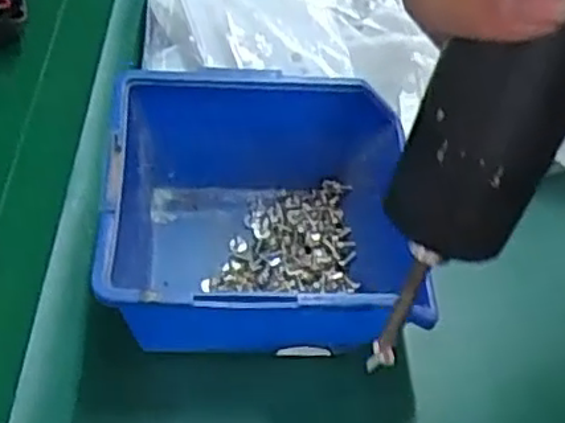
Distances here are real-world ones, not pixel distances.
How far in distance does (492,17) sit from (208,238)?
0.686ft

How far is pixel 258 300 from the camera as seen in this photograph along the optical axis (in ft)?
0.892

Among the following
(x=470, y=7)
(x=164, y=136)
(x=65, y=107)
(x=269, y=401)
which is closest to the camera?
(x=470, y=7)

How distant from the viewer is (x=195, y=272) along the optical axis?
34.3cm

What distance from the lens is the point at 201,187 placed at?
1.212 ft

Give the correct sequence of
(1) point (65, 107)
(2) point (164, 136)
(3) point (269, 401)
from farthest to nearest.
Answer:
(1) point (65, 107) → (2) point (164, 136) → (3) point (269, 401)

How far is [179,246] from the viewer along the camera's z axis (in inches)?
13.74

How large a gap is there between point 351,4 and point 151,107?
0.104m

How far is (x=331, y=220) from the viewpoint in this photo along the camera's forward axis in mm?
359

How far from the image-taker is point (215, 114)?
0.346 metres

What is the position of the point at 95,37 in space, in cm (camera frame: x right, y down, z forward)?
(-14.3, -13.4, 62.1)

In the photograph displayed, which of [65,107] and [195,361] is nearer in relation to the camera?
[195,361]

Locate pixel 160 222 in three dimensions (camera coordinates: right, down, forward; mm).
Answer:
(-54, 5, 359)

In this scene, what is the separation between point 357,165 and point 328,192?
0.018m

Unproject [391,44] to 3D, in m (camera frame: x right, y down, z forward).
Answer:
(0.048, -0.075, 0.362)

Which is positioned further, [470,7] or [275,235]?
[275,235]

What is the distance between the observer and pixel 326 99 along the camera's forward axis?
343 mm

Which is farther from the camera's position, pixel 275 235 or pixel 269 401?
pixel 275 235

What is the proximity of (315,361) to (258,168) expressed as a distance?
94 millimetres

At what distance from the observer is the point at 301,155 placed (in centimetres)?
36.2

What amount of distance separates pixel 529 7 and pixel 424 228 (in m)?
0.061

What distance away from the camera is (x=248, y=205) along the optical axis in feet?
1.207

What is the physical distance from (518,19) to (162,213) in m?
0.227
